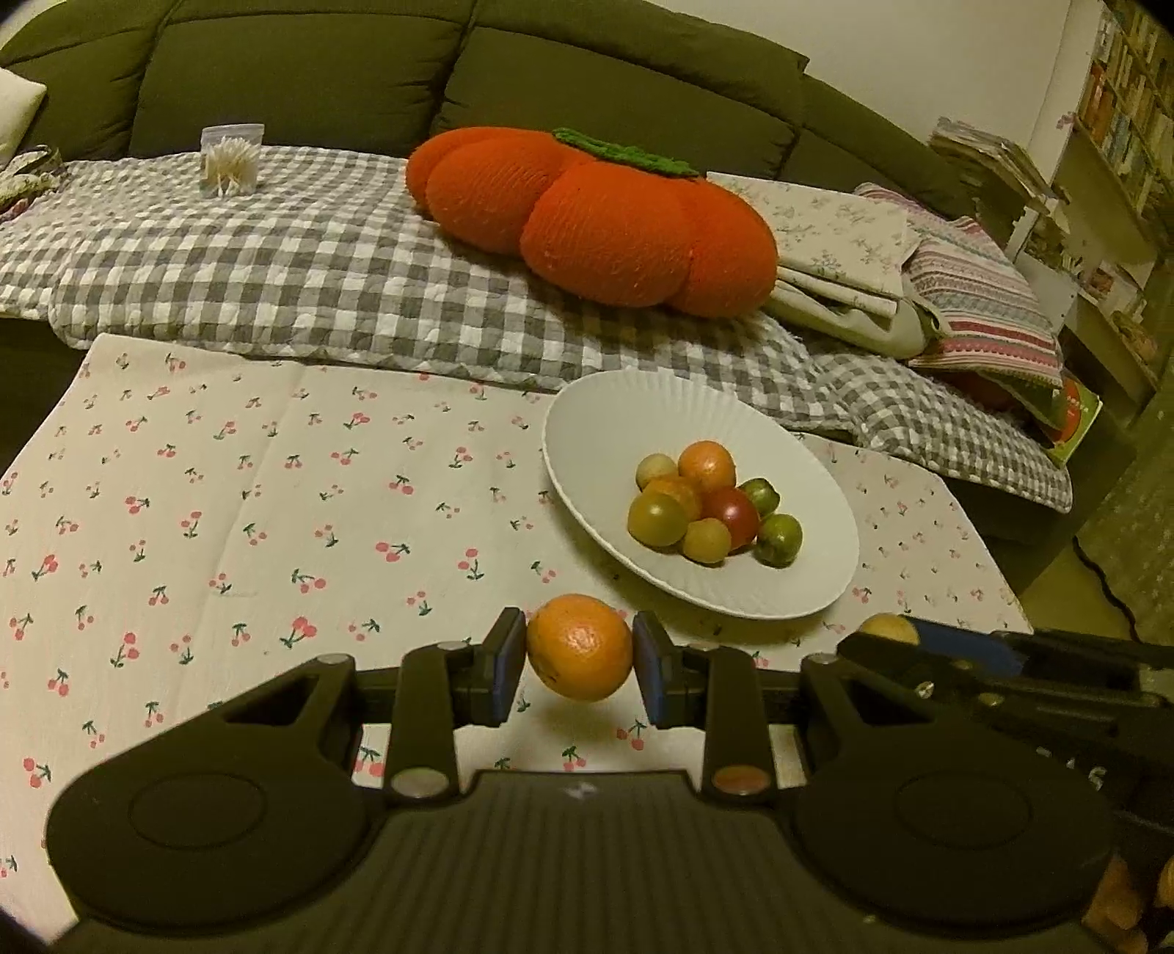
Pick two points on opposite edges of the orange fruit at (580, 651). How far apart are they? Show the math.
Actual size ≈ 3.1 cm
Edge pixels: (580, 594), (580, 701)
Apparent size = 701 - 594 = 107 px
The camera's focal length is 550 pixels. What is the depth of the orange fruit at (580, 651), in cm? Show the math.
Depth = focal length · actual size / apparent size = 550 · 3.1 / 107 = 15.9 cm
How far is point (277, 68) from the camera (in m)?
0.562
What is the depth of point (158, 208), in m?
0.352
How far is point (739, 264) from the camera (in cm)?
40.5
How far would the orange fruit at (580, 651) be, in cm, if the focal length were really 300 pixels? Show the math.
Depth = focal length · actual size / apparent size = 300 · 3.1 / 107 = 8.7 cm
